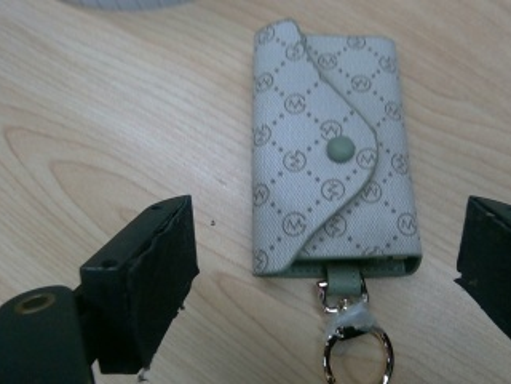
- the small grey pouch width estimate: 2.4 in.
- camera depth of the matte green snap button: 5.1 in.
